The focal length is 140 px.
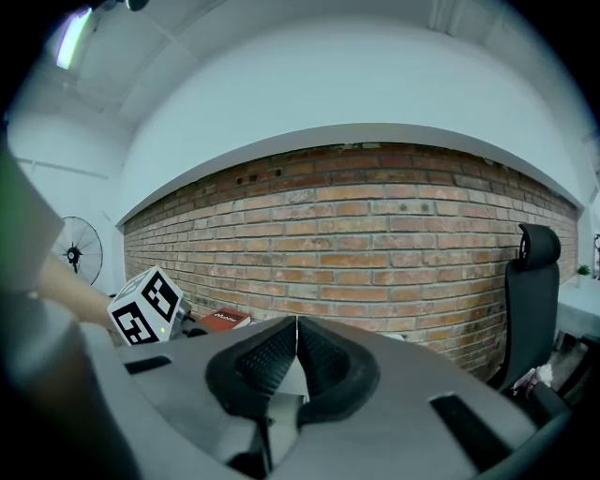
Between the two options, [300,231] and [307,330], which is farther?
[300,231]

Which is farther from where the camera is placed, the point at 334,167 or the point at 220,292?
the point at 220,292

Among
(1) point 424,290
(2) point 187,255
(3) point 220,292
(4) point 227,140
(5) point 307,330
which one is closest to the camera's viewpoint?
(5) point 307,330

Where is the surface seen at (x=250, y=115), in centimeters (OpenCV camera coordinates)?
(-18.1, -46.7, 40.2)

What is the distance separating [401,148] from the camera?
39.3cm

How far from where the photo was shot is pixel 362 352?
55mm

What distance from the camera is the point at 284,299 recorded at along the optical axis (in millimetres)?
510

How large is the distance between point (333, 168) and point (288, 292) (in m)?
0.482

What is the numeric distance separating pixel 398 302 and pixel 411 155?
0.521 meters

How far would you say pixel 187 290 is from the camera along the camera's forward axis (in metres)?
0.675

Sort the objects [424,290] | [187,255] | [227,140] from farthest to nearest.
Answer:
[187,255], [227,140], [424,290]

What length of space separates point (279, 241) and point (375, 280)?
0.359m

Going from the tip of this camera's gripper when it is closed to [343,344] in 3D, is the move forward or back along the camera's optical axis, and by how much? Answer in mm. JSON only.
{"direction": "back", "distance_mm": 42}

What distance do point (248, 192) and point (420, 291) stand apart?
746 mm

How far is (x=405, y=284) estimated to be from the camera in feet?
1.300

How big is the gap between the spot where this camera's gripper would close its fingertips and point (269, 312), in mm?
491

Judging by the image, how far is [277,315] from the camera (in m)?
0.518

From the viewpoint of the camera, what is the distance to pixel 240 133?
41.1 cm

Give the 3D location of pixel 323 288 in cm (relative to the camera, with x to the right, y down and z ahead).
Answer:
(8.2, 15.7, 47.2)

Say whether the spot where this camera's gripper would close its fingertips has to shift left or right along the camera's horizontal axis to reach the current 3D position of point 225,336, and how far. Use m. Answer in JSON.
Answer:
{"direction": "left", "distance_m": 0.037}

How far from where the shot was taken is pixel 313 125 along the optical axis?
0.344 meters

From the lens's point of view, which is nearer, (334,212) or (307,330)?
(307,330)

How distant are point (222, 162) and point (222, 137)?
0.101 m

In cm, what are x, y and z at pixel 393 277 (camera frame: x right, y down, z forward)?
(30.5, 11.5, 40.9)

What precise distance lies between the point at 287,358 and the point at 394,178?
0.552 m

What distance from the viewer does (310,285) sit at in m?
0.484

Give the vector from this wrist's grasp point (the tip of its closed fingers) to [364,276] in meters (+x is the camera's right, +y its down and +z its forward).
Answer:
(0.217, 0.056, 0.329)
